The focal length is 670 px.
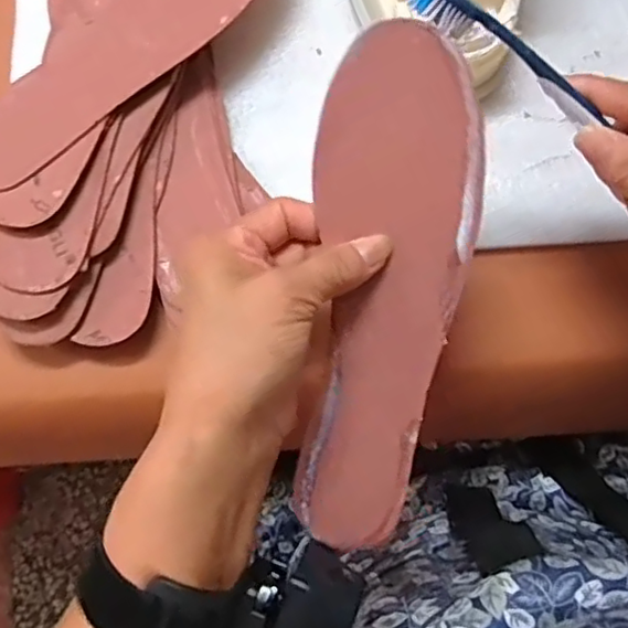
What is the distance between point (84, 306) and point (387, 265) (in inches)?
6.43

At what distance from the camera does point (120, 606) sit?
0.25 m

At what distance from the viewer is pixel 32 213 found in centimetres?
34.1

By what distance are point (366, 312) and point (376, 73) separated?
10.4cm

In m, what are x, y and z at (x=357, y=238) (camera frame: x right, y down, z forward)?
(0.019, -0.034, 0.294)

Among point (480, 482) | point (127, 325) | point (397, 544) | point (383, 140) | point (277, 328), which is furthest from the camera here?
point (480, 482)

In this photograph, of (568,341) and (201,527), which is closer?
(201,527)

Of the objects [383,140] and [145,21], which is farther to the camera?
[145,21]

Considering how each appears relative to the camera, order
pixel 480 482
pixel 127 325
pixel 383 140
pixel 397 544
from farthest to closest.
pixel 480 482 > pixel 397 544 > pixel 127 325 > pixel 383 140

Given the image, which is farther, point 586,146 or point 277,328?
point 586,146

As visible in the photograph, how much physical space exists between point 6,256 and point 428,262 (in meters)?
0.22

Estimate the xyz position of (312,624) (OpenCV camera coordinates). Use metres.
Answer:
(0.000, 0.118, 0.266)

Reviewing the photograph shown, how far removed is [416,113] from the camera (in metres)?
0.28

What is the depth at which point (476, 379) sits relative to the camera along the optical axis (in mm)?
404

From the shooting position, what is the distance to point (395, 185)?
11.41 inches

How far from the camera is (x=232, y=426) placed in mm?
250

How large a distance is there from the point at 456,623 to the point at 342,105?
8.50 inches

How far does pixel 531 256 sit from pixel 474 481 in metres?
0.19

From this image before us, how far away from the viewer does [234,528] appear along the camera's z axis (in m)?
0.27

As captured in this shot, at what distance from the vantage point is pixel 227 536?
0.871ft

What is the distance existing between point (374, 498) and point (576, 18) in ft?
1.06

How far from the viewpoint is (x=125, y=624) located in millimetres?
248

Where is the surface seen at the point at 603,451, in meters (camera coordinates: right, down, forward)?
(0.203, 0.095, 0.478)
